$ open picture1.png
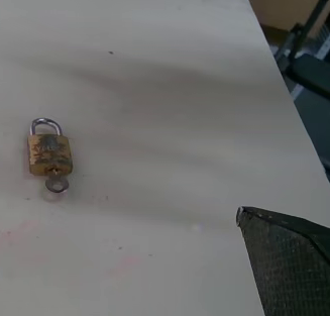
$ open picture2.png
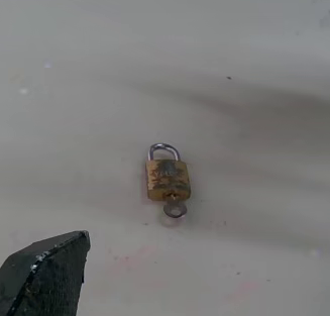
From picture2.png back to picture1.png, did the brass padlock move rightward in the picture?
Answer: no
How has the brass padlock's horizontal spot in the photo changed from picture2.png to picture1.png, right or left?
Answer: left
